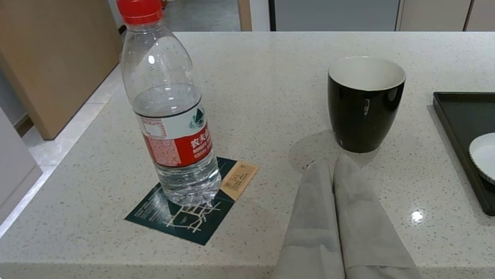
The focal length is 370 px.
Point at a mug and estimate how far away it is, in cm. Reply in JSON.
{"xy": [366, 78], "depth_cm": 46.9}
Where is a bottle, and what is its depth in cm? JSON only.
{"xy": [163, 91], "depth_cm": 30.7}
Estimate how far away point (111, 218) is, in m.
0.39
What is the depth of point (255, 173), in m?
0.44
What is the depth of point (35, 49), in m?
1.62
